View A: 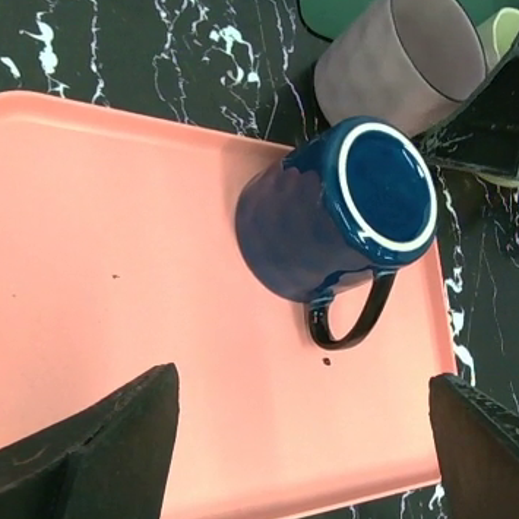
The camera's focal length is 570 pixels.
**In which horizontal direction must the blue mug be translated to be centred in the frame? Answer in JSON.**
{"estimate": "left"}

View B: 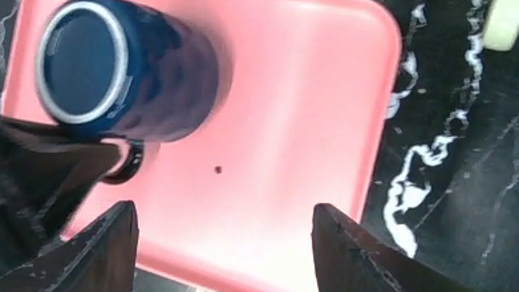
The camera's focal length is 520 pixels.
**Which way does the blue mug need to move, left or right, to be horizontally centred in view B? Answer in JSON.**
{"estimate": "right"}

